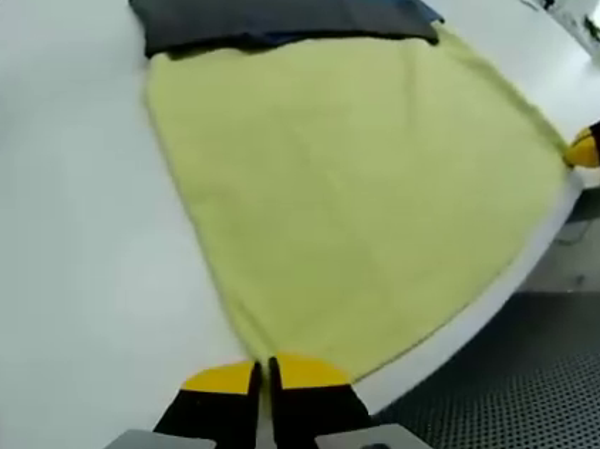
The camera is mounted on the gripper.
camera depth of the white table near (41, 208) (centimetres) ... 13.1
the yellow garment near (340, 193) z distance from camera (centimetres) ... 16.3
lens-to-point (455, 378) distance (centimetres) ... 13.1
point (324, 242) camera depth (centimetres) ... 15.1
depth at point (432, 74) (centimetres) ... 23.2
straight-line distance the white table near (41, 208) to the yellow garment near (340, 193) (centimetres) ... 17.7
